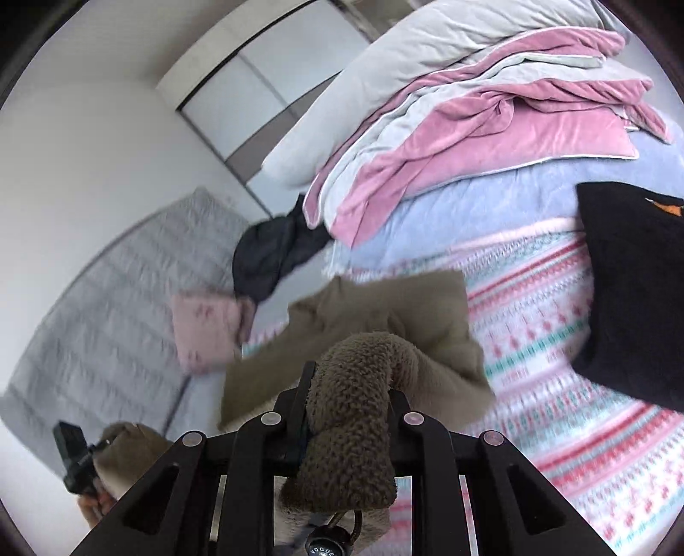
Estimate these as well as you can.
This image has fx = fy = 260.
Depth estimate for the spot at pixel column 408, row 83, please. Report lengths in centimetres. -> 34cm
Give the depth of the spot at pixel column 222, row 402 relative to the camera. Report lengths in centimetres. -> 55cm
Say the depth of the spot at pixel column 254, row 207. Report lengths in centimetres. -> 208cm
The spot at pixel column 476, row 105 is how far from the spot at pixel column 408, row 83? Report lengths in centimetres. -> 13cm
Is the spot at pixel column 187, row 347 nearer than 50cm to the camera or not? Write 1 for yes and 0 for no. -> 0
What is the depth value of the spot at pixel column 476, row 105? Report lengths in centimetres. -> 30cm
